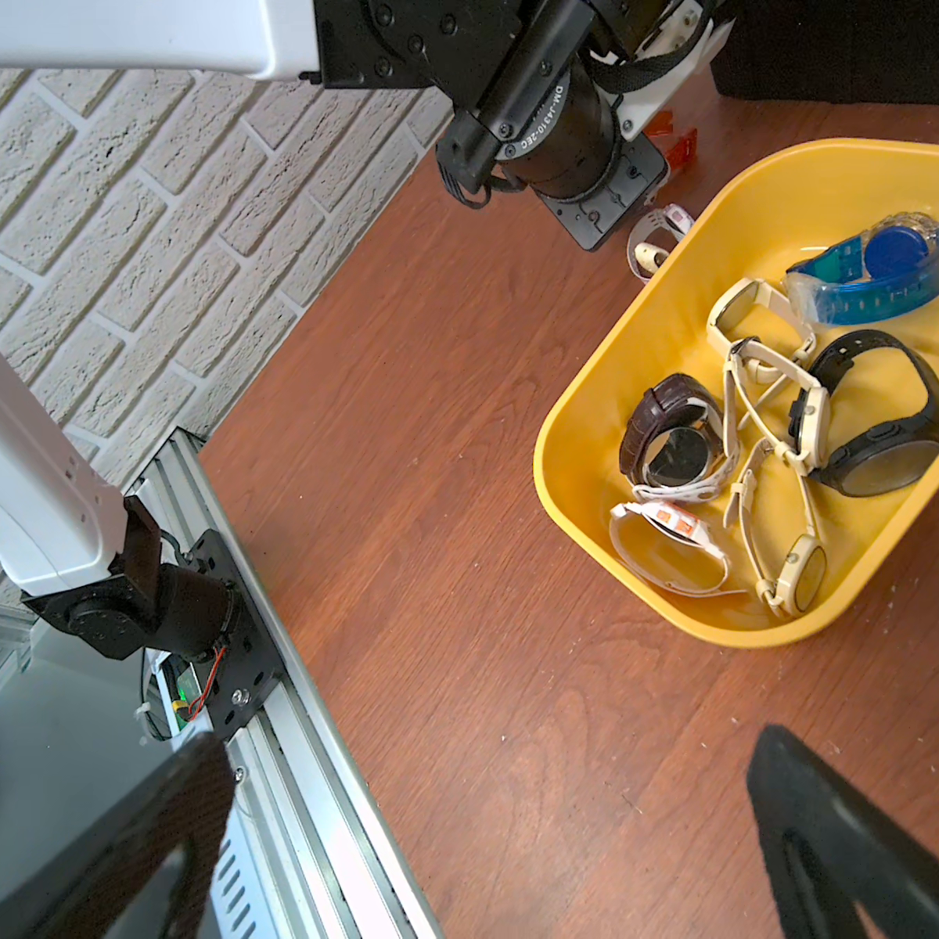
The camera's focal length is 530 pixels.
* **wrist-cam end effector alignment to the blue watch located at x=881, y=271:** right: 19 cm / up: 5 cm
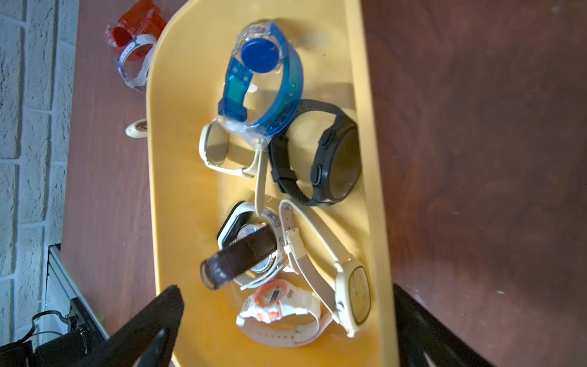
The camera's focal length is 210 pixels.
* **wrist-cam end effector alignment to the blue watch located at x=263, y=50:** left: 2 cm / up: 10 cm
